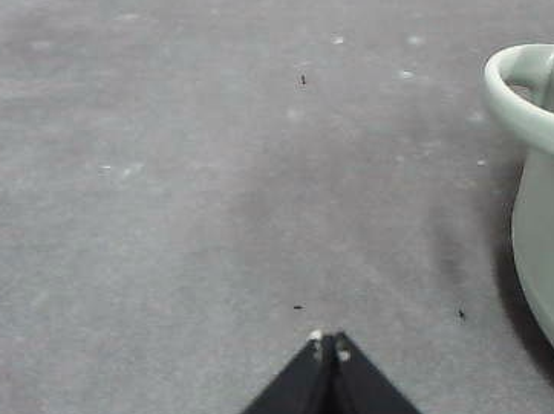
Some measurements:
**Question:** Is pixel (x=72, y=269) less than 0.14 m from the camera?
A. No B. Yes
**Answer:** A

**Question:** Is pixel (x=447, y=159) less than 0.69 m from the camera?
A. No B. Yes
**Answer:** B

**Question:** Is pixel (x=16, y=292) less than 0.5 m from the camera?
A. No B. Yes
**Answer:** B

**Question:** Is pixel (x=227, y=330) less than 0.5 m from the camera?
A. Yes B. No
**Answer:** A

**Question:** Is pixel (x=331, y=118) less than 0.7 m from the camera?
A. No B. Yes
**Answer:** B

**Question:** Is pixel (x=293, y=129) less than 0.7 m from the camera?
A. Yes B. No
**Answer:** A

